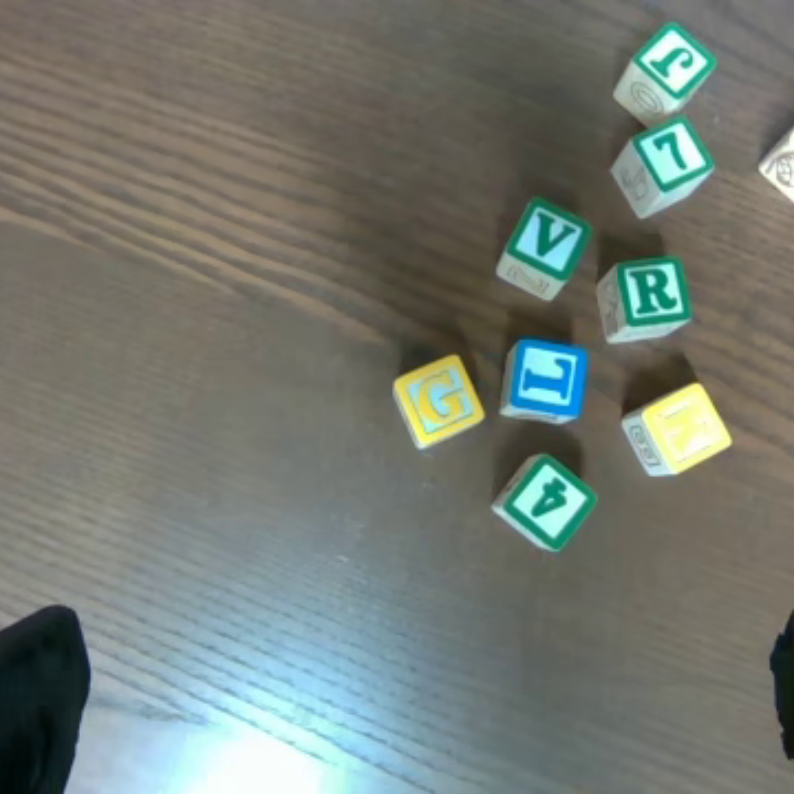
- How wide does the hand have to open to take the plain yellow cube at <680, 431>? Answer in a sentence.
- That'd be about 39 mm.
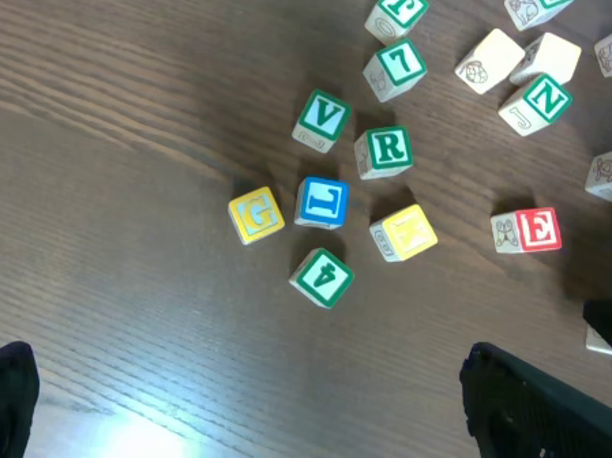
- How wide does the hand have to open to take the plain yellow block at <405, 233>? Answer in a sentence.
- That'd be about 40 mm.
